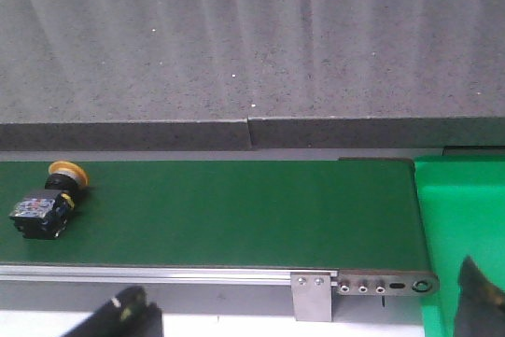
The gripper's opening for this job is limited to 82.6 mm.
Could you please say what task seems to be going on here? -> Possibly picking up the small black object.
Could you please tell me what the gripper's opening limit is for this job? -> The gripper's opening is limited to 82.6 mm.
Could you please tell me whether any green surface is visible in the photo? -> Yes, there is.
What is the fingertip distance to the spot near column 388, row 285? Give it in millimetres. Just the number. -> 271
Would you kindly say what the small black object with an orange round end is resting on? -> The dark green board.
